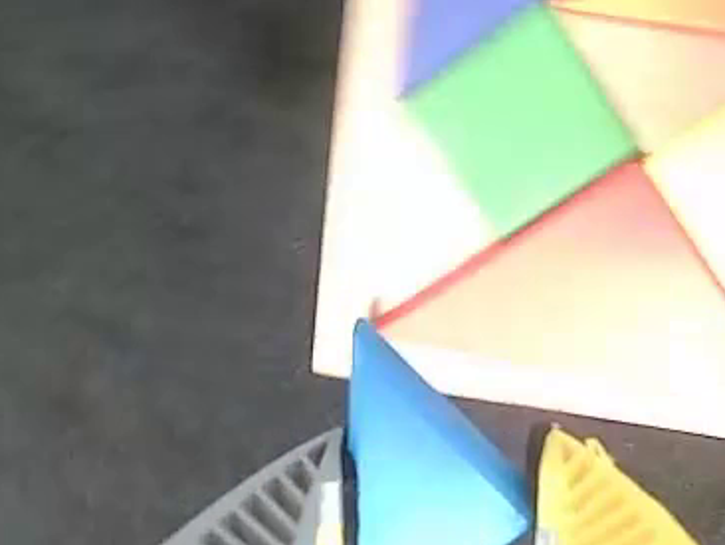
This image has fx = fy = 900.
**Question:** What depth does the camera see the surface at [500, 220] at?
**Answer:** 20 centimeters

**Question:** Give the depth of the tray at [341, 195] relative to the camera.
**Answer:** 20 centimeters

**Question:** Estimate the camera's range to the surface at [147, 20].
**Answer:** 20 centimeters

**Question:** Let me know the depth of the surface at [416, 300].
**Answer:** 21 centimeters

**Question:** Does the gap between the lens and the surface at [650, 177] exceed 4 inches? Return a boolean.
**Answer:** true

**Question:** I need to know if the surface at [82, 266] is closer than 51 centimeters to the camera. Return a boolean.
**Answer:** true

